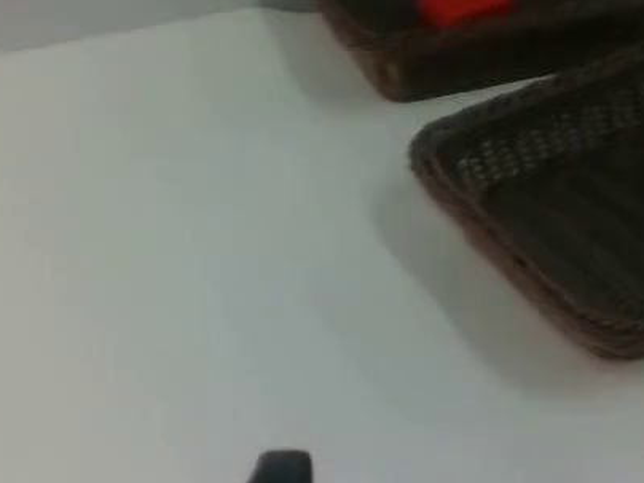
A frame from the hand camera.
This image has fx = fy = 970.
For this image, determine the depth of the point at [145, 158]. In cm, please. Roughly 66.0 centimeters from the viewpoint.
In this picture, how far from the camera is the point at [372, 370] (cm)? About 52.0 centimeters.
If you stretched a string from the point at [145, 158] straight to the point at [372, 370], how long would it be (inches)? About 9.3 inches.
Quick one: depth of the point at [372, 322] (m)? It's about 0.545 meters away.
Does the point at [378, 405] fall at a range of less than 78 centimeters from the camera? Yes
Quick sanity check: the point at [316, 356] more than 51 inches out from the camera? No
